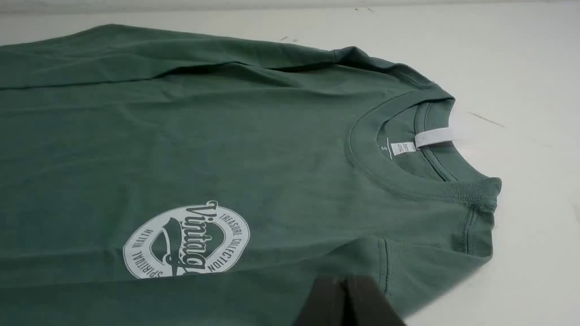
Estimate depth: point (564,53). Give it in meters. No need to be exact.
0.62

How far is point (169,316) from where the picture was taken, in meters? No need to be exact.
0.31

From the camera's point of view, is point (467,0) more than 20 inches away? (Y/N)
Y.

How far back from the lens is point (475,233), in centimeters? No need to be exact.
36

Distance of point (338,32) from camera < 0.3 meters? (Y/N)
N.

